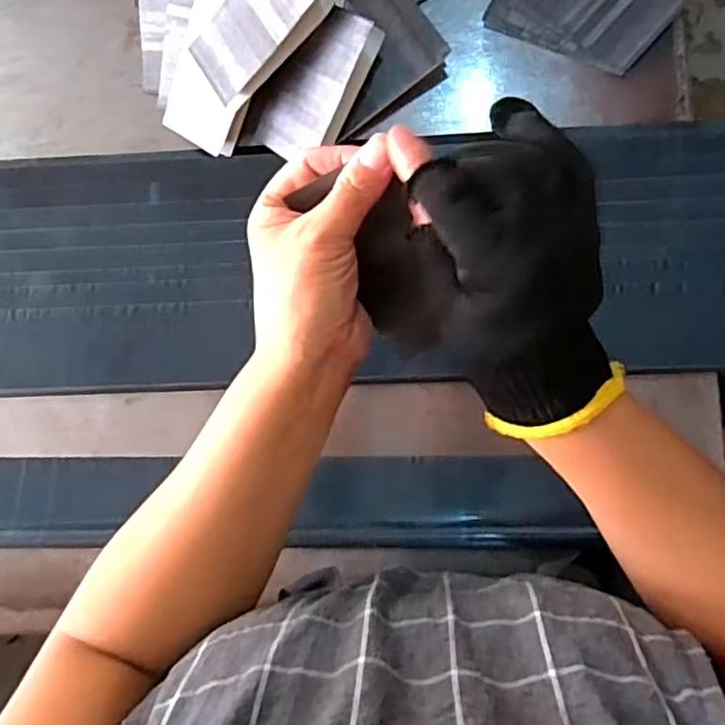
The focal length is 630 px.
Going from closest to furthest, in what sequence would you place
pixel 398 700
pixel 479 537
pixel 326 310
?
pixel 398 700, pixel 326 310, pixel 479 537

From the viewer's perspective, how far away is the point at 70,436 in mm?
541

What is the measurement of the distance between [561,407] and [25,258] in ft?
1.431

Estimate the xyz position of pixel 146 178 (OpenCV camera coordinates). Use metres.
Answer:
(-0.176, -0.154, 0.497)

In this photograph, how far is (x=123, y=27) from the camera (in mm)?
509

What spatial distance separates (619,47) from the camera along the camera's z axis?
458mm

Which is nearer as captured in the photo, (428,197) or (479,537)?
(428,197)

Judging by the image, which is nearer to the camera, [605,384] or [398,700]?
[398,700]

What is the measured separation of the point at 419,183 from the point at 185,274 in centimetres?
28.6

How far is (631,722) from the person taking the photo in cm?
23.8

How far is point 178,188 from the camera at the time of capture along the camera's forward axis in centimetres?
49.7

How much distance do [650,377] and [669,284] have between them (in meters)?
0.071

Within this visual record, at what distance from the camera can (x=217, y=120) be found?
47.8 cm

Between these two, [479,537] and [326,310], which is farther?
[479,537]

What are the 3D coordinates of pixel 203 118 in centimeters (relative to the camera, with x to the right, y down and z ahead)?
(-12.8, -20.1, 48.5)

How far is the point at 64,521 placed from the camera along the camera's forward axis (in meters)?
0.534

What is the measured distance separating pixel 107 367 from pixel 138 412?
0.048 metres

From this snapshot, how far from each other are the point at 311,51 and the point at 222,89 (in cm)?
7.5

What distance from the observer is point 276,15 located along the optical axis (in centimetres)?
43.1

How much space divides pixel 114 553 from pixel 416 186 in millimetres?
241

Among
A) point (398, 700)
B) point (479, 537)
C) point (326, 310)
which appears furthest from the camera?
point (479, 537)

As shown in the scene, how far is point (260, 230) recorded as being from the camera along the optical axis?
12.05 inches

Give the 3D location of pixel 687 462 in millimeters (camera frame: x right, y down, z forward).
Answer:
(162, 46, 321)
